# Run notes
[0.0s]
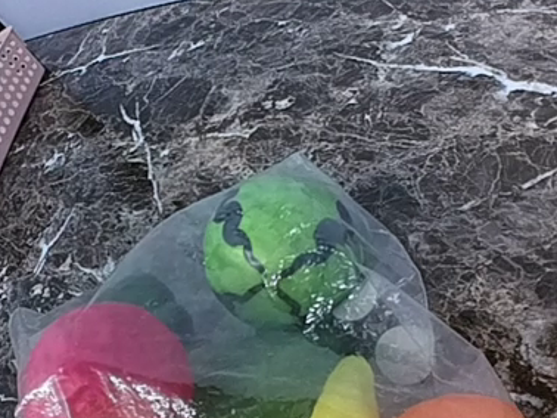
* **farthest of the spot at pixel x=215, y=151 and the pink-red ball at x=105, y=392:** the spot at pixel x=215, y=151
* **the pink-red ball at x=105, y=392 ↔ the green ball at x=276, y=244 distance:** 0.096 metres
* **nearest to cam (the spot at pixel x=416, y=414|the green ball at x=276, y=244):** the spot at pixel x=416, y=414
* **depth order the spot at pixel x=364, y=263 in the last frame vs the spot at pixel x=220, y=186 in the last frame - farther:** the spot at pixel x=220, y=186 in the last frame
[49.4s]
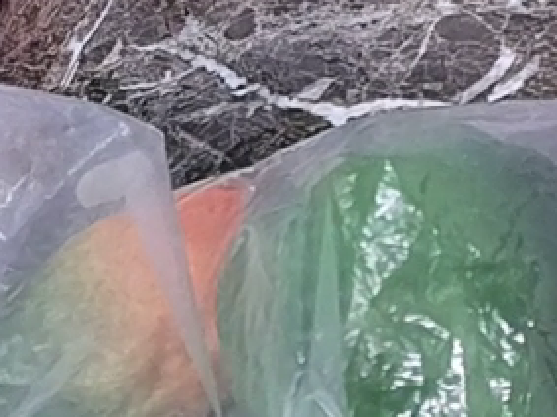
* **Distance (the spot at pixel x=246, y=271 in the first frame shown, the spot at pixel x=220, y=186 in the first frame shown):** 0.154 metres
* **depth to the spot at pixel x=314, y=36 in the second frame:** 0.237 metres
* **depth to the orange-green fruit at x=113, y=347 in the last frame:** 0.171 metres
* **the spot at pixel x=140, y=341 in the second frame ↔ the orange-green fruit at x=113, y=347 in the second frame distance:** 0.008 metres
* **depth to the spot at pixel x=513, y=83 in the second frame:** 0.181 metres
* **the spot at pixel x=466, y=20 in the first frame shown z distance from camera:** 0.357 metres
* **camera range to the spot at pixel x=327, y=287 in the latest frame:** 0.100 metres
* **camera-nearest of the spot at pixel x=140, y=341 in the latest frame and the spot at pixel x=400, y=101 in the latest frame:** the spot at pixel x=140, y=341 in the latest frame
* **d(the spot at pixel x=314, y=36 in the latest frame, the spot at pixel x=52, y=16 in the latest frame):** 0.227 metres
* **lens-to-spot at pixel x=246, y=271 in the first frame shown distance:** 0.221 metres
